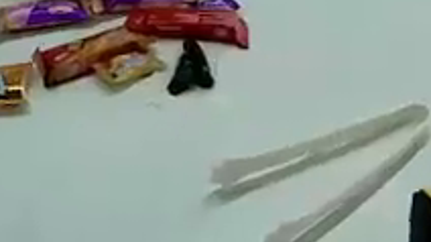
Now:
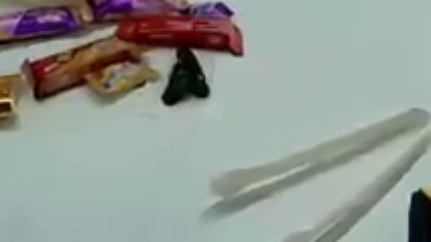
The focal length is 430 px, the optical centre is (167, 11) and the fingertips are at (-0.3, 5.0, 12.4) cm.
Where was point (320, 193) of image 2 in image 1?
[318, 183]
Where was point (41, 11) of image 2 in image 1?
[53, 1]
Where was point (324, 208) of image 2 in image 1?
[321, 197]
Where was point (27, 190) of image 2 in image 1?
[35, 175]
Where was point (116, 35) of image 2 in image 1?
[125, 26]
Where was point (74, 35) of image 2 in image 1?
[84, 25]
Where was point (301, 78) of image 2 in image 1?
[305, 71]
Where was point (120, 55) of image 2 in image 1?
[129, 46]
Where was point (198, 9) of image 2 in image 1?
[205, 1]
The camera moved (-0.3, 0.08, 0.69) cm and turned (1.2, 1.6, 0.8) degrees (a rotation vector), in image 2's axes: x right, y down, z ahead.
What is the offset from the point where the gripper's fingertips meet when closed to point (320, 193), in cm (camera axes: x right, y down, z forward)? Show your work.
Same point in image 1: (318, 183)
Lens distortion: large, but it mostly cancels out here
Corrected for the turn = (318, 183) rotated by (-1.2, -1.6, -0.8) degrees = (308, 190)
Parallax in x = 308 - 320 = -12 px
Pixels from centre = 308 - 167 = 141 px
Depth = (focal length · move right - pixels from centre · move ahead) / parallax = (430 · (-0.3) - 141 · 0.69) / (-12) = (-129 - 97.29) / (-12) = -226.29 / (-12) = 18.9 cm
Right of the camera ≈ 7.5 cm
Down from the camera ≈ 8.9 cm
From the fingertips = (right, down, depth) - fingertips = (7.5, 8.9, 18.9) - (-0.3, 5.0, 12.4) = (7.8, 3.9, 6.5) cm
Is that point where the fingertips would close? no
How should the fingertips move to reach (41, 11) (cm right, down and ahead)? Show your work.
Same point in image 1: (53, 1)
Lens distortion: small
Corrected for the turn = (53, 1) rotated by (-1.2, -1.6, -0.8) degrees = (40, 12)
Parallax in x = 40 - 41 = -1 px, too small to triangulate
Depth by eye ≈ 33.2 cm
Right of the camera ≈ -10.0 cm
Down from the camera ≈ 0.0 cm
From the fingertips = (right, down, depth) - fingertips = (-10.0, 0.0, 33.2) - (-0.3, 5.0, 12.4) = (-9.7, -5.0, 20.8) cm
Is that point where the fingertips would close? no
